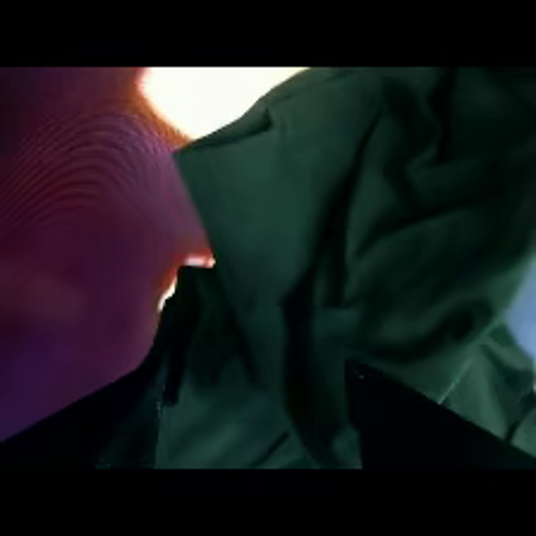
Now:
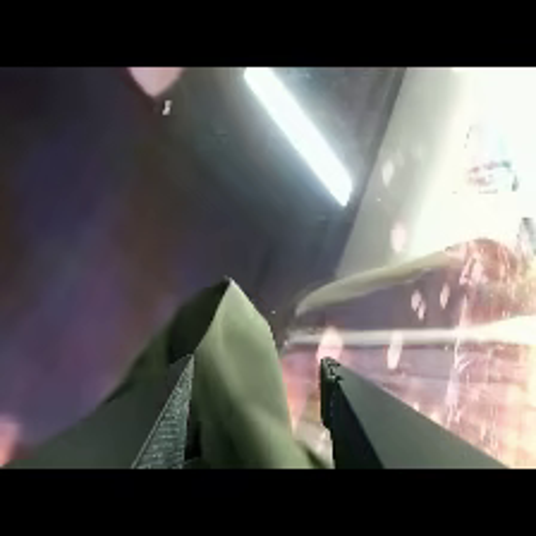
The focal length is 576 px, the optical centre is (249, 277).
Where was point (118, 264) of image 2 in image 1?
out of view
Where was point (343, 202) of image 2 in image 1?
out of view
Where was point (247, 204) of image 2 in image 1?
out of view
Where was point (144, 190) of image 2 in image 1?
out of view
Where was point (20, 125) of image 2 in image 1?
out of view
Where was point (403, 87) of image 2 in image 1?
out of view
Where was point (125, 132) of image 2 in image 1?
out of view
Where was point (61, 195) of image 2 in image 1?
out of view
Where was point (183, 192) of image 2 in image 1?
out of view
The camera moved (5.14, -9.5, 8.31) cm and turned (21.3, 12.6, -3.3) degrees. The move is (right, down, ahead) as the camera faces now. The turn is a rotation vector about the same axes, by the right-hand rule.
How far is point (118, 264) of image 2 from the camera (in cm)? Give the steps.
In image 1: out of view, so can't triangulate
Estimated depth ≈ 25.6 cm
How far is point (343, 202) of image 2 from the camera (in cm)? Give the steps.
In image 1: out of view, so can't triangulate
Estimated depth ≈ 40.0 cm
